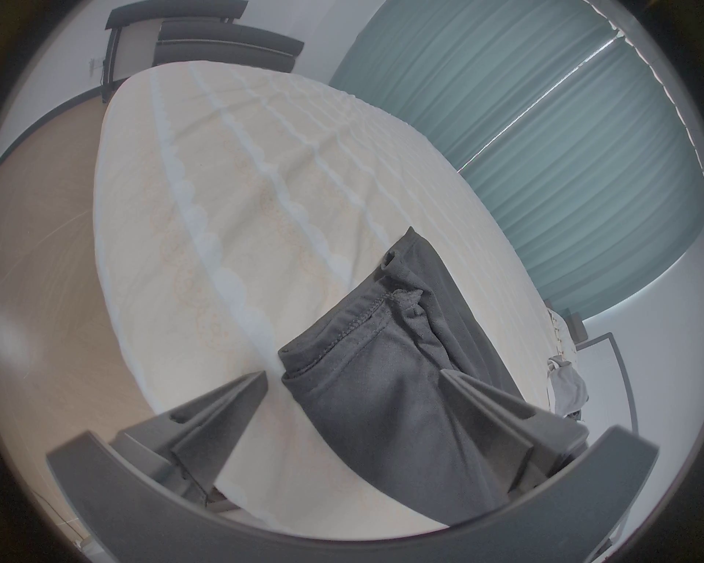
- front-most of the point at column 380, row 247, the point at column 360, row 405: The point at column 360, row 405
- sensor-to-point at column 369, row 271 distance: 6.4in
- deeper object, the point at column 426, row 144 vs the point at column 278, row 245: The point at column 426, row 144
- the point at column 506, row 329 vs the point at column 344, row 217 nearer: The point at column 344, row 217
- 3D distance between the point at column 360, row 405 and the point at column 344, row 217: 6.2in
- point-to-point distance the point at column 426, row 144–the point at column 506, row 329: 37.6in
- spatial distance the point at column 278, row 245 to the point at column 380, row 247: 3.9in
